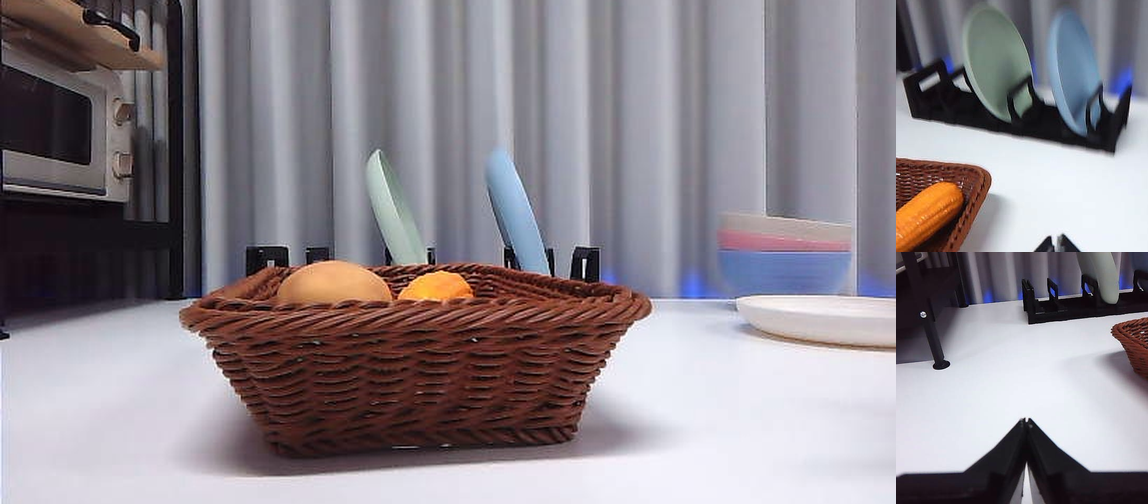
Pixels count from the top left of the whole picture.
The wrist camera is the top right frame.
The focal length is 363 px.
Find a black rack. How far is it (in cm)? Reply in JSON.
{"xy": [1039, 122], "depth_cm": 64.1}
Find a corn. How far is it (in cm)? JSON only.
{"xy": [914, 220], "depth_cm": 37.9}
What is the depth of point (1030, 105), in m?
0.679
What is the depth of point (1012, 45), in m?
0.671
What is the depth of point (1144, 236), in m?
0.448
